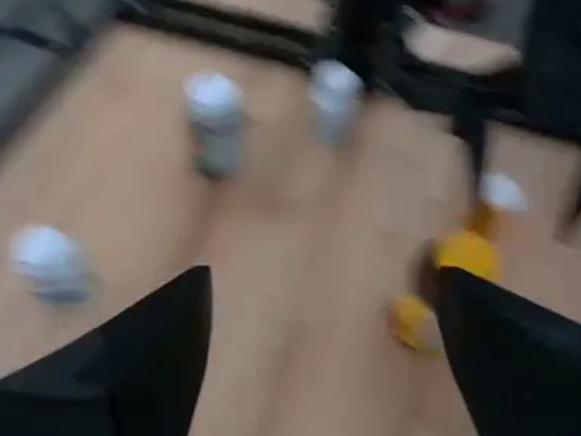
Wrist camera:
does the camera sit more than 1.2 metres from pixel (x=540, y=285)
no

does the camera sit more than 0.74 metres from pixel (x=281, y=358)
no

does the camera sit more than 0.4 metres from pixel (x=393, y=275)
yes

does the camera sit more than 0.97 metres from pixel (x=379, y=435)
no

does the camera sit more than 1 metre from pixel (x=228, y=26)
no

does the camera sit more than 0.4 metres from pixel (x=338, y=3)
yes

